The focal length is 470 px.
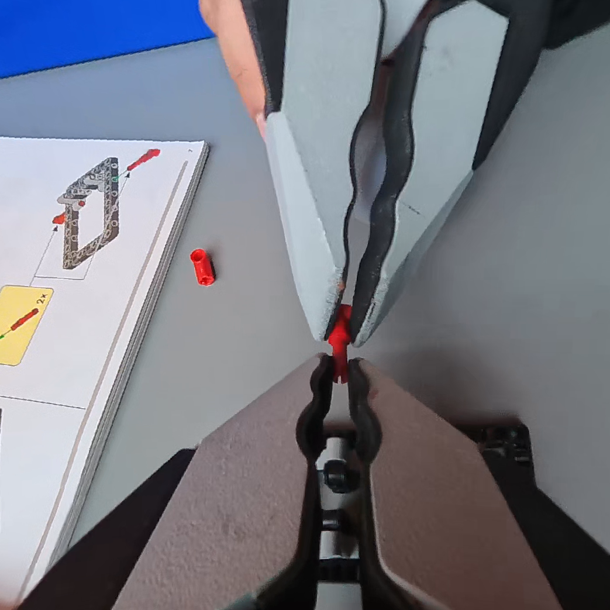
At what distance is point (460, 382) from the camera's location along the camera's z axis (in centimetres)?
17.9

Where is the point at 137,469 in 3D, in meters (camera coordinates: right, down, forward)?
(-0.068, 0.070, 0.190)

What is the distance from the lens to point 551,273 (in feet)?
0.644

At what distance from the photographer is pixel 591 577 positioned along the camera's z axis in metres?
0.060

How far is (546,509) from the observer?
0.240 ft

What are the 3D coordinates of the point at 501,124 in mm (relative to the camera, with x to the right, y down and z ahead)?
(60, -51, 153)

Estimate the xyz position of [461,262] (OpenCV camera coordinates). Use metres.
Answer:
(0.069, -0.015, 0.208)

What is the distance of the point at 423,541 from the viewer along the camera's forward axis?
6.8 cm

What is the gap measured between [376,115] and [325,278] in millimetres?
138

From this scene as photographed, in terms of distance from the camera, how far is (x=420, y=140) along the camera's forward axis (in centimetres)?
14.6

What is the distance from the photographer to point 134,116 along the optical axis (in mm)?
308

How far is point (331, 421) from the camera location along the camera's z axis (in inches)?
7.19

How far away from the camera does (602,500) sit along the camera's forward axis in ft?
0.474
